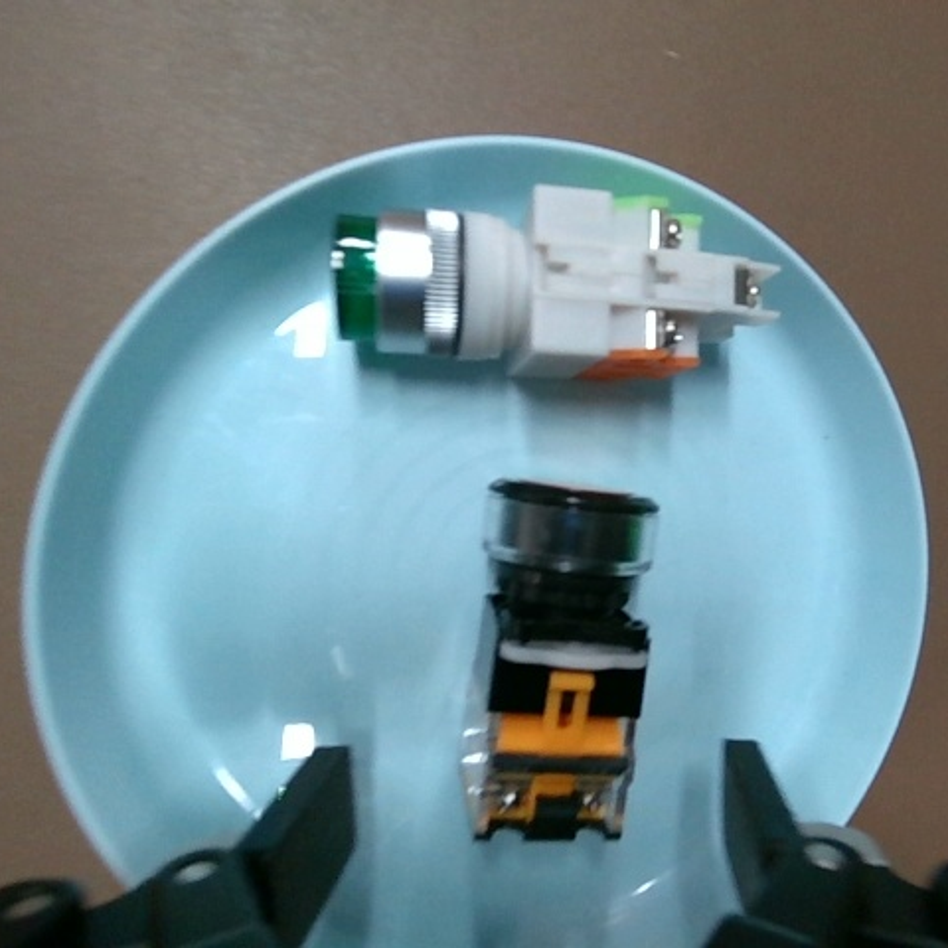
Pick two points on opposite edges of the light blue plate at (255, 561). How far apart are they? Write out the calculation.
Physical span ≈ 18.4 cm
Edges: (30, 543), (925, 543)
Span in pixels = 925 - 30 = 895 px
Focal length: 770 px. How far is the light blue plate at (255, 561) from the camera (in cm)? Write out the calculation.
Depth = focal length · physical span / span in pixels = 770 · 18.4 / 895 = 15.8 cm
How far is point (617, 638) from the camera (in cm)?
14.5
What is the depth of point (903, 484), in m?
0.181
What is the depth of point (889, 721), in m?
0.182
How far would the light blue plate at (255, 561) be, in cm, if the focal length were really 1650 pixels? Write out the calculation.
Depth = focal length · physical span / span in pixels = 1650 · 18.4 / 895 = 33.9 cm
